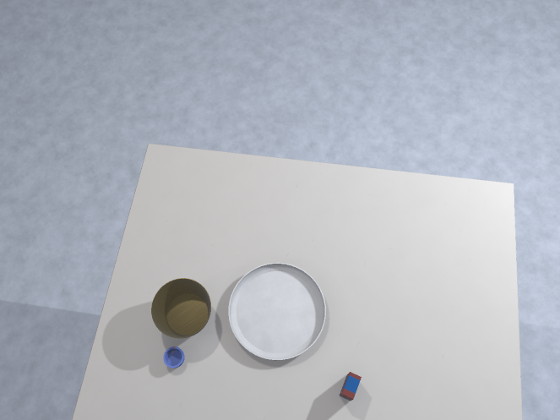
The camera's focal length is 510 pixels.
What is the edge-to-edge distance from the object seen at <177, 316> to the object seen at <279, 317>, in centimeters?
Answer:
4 centimeters.
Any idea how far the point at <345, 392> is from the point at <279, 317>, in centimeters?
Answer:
21 centimeters.
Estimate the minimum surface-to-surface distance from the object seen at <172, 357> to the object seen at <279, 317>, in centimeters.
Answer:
11 centimeters.
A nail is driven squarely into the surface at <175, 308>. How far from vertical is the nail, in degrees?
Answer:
0°.
